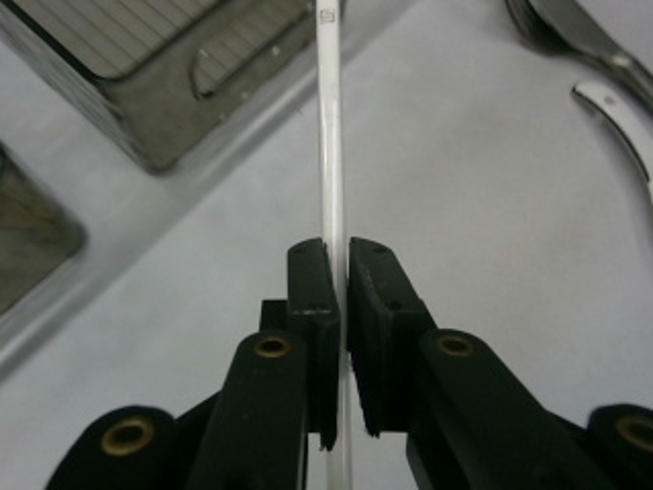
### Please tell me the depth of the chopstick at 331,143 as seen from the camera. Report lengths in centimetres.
Approximately 9.6 cm.

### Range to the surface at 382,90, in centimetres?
It's 24.8 cm away.

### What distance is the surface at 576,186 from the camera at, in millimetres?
Estimated at 247 mm.

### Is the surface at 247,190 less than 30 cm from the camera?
yes

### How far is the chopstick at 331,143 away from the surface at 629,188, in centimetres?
Roughly 22.5 cm in a straight line.

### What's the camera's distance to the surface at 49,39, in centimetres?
14.6 cm, roughly.

